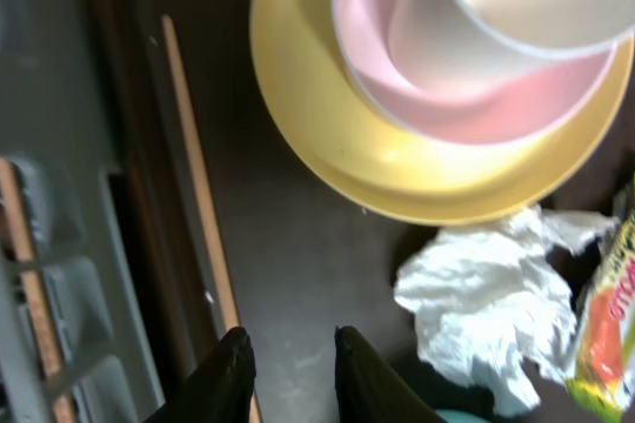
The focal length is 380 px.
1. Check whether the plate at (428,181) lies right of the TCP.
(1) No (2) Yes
2
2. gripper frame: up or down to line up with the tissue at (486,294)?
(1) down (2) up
1
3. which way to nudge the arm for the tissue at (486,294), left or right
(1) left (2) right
2
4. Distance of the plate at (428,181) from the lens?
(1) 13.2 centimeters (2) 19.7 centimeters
2
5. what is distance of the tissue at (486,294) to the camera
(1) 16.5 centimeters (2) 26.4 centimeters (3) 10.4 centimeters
1
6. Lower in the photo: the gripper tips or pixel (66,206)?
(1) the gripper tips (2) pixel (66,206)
1
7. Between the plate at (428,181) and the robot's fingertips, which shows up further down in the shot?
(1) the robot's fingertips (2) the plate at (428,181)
1
